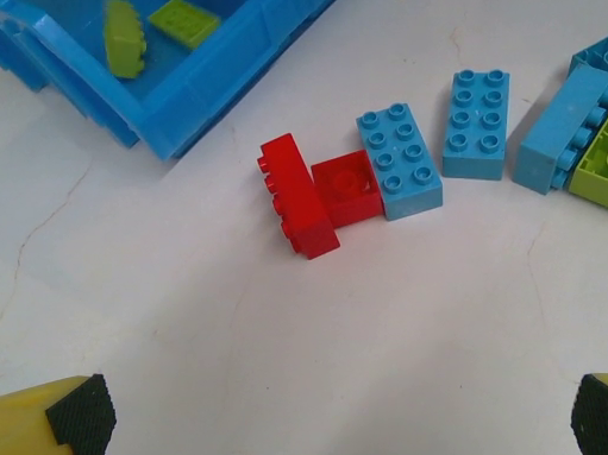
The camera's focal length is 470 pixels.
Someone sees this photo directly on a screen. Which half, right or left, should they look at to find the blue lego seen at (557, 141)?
Right.
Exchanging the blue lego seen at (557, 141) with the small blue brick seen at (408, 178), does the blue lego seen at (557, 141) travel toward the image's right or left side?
Left.
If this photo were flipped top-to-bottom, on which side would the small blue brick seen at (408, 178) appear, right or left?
Right.
